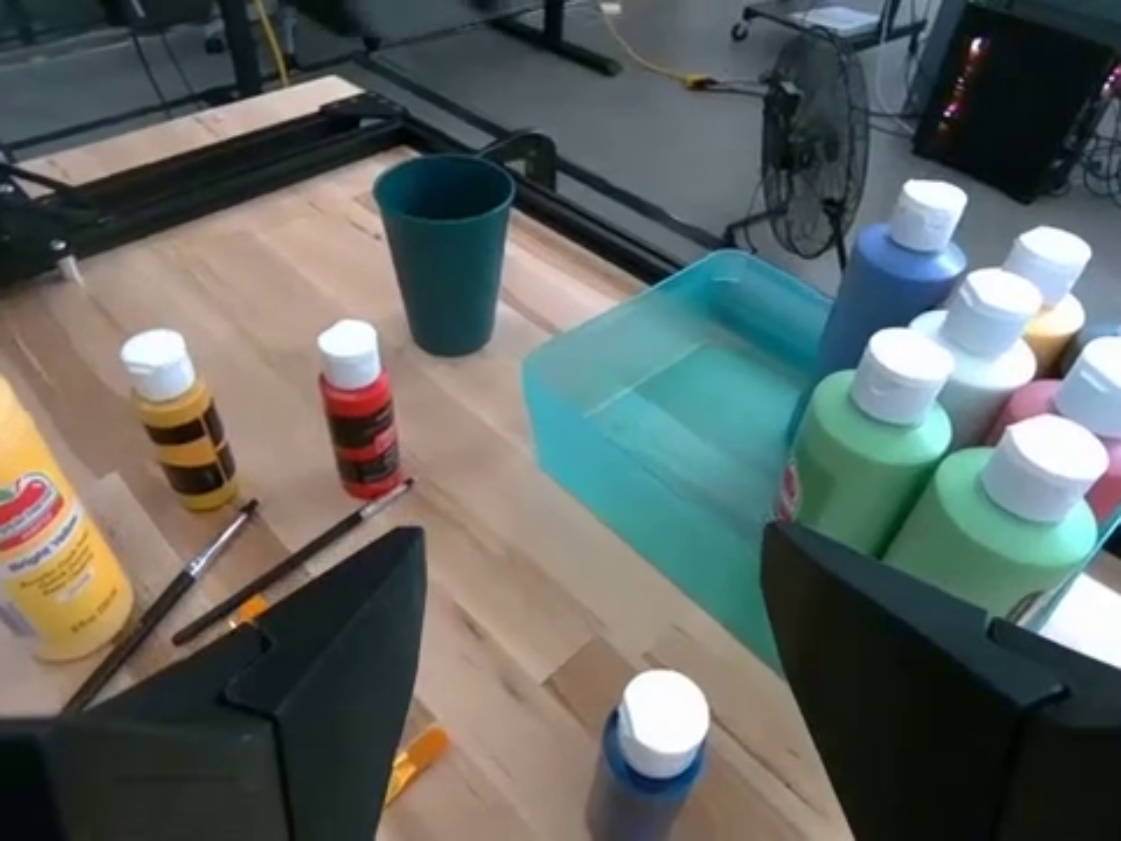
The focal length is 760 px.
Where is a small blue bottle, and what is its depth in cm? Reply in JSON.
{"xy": [657, 725], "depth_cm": 22.7}
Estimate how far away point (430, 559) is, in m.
0.384
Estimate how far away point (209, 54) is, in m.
3.072
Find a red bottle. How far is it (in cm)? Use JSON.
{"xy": [351, 384], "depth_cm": 35.5}
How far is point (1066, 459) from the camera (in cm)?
22.2
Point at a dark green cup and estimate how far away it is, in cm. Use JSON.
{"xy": [444, 195], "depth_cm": 47.9}
